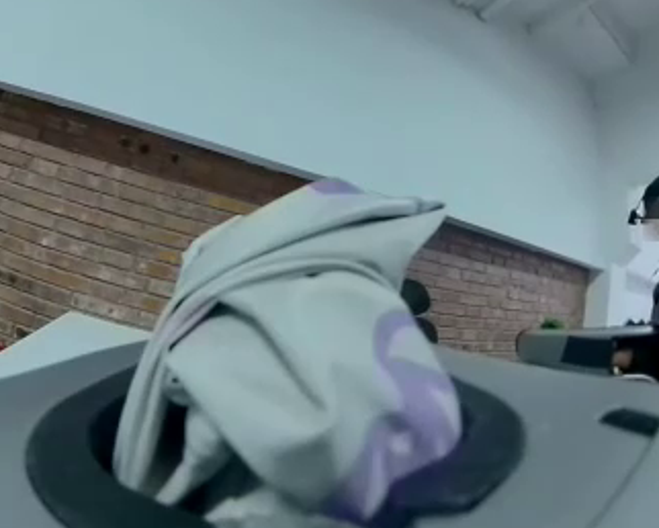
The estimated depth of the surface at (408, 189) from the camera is 1.21 meters.
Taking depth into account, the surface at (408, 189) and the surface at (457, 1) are 1.33 meters apart.
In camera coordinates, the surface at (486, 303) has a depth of 1.62 meters.
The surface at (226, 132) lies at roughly 0.90 meters from the camera.
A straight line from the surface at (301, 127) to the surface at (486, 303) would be 1.29 meters long.
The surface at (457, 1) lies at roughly 1.39 meters from the camera.
